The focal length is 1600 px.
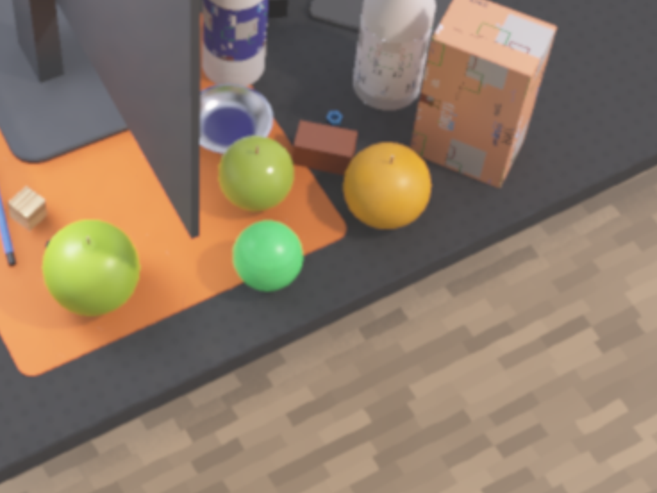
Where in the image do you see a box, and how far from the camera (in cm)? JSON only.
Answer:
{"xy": [481, 88], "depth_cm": 140.1}

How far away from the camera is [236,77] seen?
5.014 ft

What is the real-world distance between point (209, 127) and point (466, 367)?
882 millimetres

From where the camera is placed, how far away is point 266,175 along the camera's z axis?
1.420m

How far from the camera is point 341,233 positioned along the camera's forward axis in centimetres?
146.1

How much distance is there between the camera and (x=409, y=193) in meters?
1.419

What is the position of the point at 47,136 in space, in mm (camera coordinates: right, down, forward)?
(-263, -103, 1484)

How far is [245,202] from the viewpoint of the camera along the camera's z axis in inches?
56.37

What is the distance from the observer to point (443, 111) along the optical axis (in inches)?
56.99

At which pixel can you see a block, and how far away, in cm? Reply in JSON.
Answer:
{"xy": [324, 147], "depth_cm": 147.3}

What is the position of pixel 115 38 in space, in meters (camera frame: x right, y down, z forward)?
(-0.173, -0.169, 1.291)

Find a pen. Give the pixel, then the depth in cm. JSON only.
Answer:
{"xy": [0, 215], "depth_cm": 143.6}

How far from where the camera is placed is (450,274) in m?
2.368

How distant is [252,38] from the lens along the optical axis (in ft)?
4.879
